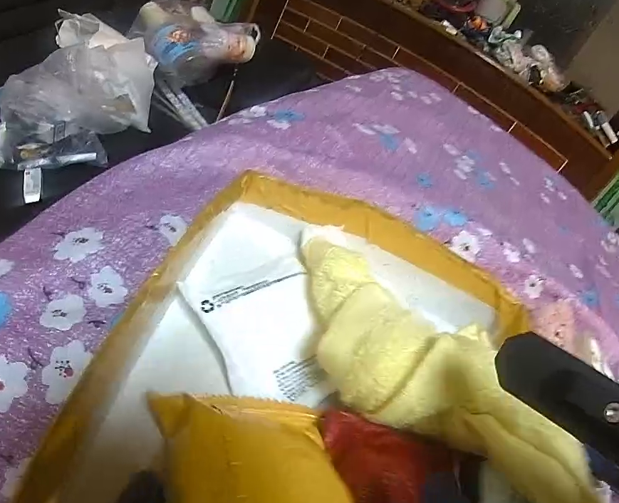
Query: Let me know the depth of point (105, 320).
Result: About 16.8 cm
Query: Give the depth of point (387, 475) relative to the camera.
Result: About 13.6 cm
Query: please estimate depth for point (47, 148)
Result: About 68.0 cm
